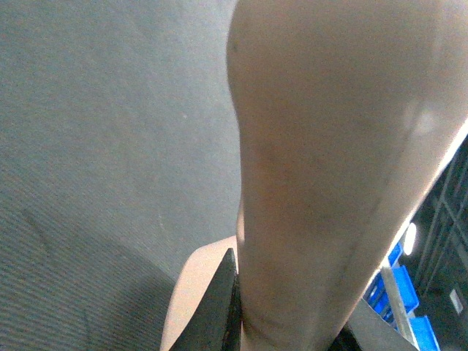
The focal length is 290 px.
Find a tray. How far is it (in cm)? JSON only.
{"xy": [329, 145], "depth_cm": 4.4}
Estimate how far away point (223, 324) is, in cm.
6.4
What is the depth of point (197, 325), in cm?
6.4
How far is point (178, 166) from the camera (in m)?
0.294
